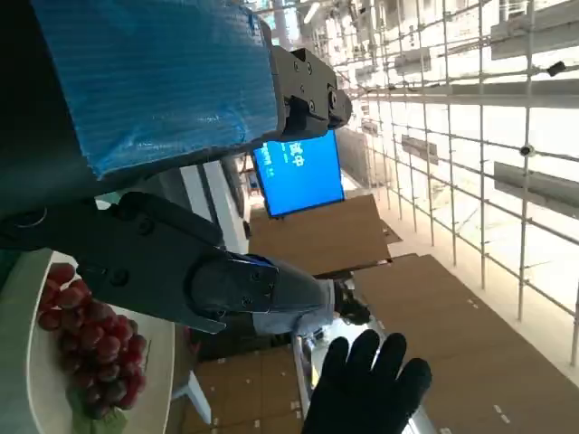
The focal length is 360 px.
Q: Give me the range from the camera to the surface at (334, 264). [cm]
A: 375.0
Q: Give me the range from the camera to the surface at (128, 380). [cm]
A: 33.5
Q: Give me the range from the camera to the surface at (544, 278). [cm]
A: 291.5
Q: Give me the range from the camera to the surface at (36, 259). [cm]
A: 25.8
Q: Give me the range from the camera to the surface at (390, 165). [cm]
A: 509.5
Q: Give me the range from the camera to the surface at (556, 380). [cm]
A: 205.1
